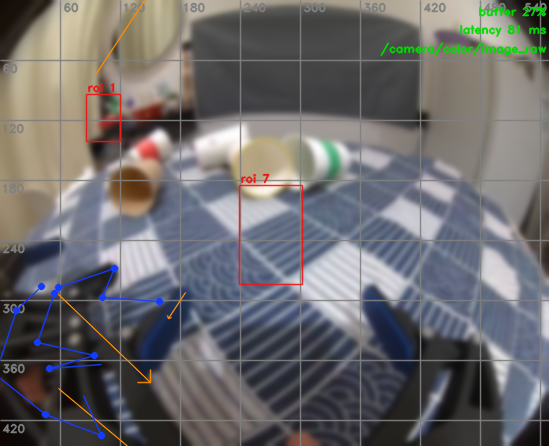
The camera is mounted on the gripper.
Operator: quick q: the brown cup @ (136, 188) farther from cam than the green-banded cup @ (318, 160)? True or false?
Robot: True.
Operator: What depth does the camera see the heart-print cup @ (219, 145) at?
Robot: 31 cm.
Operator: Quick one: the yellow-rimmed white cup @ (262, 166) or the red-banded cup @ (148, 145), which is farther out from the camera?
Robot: The red-banded cup.
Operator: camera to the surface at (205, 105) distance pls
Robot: 95 cm.
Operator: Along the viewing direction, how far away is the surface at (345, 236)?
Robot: 20 cm.
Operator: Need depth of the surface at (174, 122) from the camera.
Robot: 84 cm.
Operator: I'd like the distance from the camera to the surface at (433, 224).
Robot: 21 cm.
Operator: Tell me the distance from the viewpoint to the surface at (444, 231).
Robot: 20 cm.
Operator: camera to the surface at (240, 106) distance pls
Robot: 93 cm.
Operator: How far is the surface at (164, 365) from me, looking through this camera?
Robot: 10 cm.
